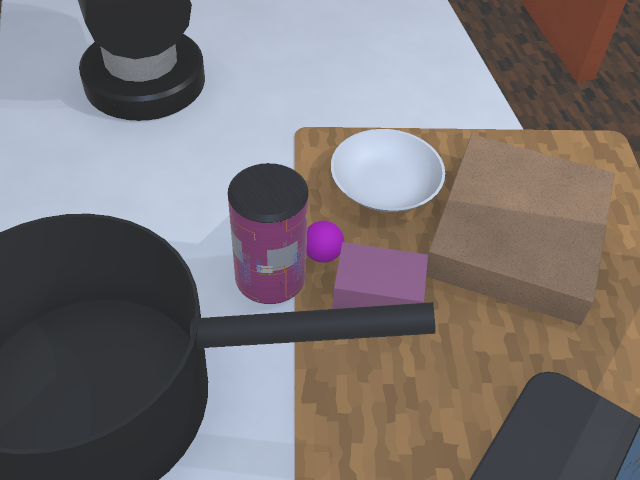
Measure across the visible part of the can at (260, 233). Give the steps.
Physical span ≈ 6.3 cm
Edges: (231, 233), (306, 233)
Span in the image = 306 − 231 = 75 px
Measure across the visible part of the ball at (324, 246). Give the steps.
Physical span ≈ 3.8 cm
Edges: (324, 262), (326, 221)
Span in the image = √((326 − 324)² + (262 − 221)²) = 41 px
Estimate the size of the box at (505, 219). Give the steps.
Physical span ≈ 14.7 cm
Edges: (447, 201), (601, 250)
Span in the image = √((601 − 447)² + (250 − 201)²) = 162 px
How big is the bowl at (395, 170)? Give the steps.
Physical span ≈ 11.7 cm
Edges: (331, 170), (444, 170)
Span in the image = 444 − 331 = 113 px
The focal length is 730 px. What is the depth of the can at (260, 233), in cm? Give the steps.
Depth = focal length × physical span / span in the image = 730 × 6.3 / 75 = 61.3 cm
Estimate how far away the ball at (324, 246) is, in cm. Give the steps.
Depth = focal length × physical span / span in the image = 730 × 3.8 / 41 = 67.7 cm
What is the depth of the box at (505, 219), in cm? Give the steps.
Depth = focal length × physical span / span in the image = 730 × 14.7 / 162 = 66.2 cm
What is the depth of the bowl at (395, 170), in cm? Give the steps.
Depth = focal length × physical span / span in the image = 730 × 11.7 / 113 = 75.6 cm
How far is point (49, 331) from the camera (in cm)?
64.1
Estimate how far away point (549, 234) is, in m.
0.685
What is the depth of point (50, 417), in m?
0.590
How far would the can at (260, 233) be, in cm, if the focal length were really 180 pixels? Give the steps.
Depth = focal length × physical span / span in the image = 180 × 6.3 / 75 = 15.1 cm
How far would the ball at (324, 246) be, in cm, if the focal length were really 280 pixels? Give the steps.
Depth = focal length × physical span / span in the image = 280 × 3.8 / 41 = 26.0 cm
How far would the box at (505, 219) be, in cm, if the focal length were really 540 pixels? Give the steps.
Depth = focal length × physical span / span in the image = 540 × 14.7 / 162 = 49.0 cm
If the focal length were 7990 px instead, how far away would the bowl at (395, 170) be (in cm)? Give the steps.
Depth = focal length × physical span / span in the image = 7990 × 11.7 / 113 = 827.3 cm
